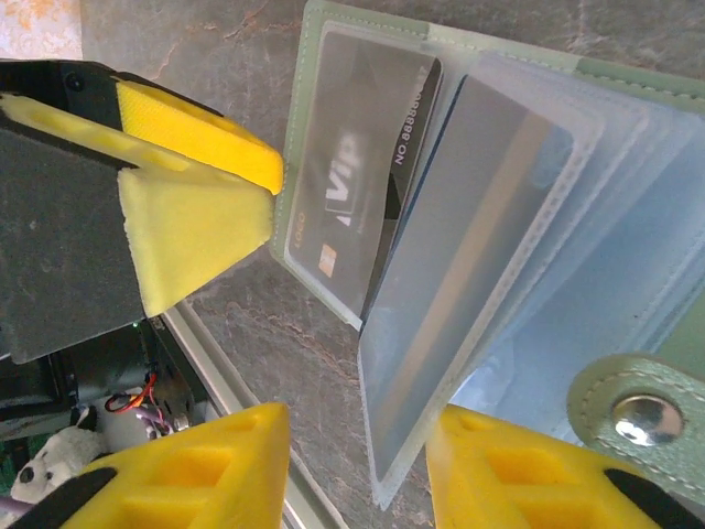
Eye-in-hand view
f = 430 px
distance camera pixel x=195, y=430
Roughly 76 mm
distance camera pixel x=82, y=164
Roughly 85 mm
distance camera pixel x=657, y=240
Roughly 88 mm
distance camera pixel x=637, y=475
Roughly 62 mm
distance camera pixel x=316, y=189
Roughly 171 mm
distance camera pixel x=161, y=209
Roughly 94 mm
